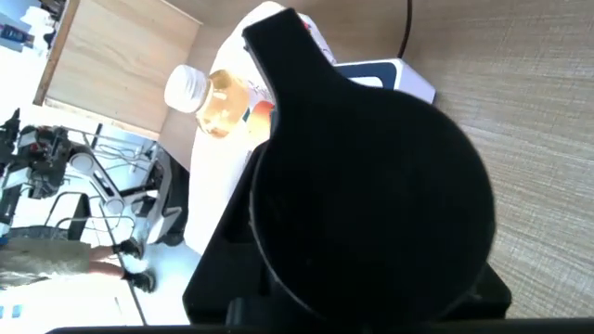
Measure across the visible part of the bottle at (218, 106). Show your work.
Actual size: about 6.1 cm
Edge pixels: (206, 132), (234, 76)
Size in pixels = sqrt((234 - 206)^2 + (132 - 76)^2) = 63 px
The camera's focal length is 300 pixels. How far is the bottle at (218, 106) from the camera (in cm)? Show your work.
Distance from the camera = focal length * actual size / size in pixels = 300 * 6.1 / 63 = 29.0 cm
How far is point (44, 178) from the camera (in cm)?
149.2
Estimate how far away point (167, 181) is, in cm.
192.3
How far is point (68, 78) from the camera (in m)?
0.661
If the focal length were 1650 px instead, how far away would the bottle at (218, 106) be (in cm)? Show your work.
Distance from the camera = focal length * actual size / size in pixels = 1650 * 6.1 / 63 = 159.8 cm
